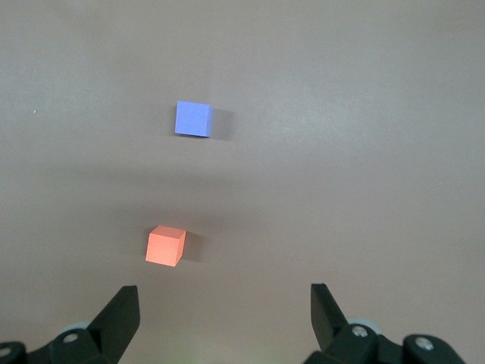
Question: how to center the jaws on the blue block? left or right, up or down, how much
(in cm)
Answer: left: 8.0 cm, then up: 13.8 cm

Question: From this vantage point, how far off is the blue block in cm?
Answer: approx. 55.3 cm

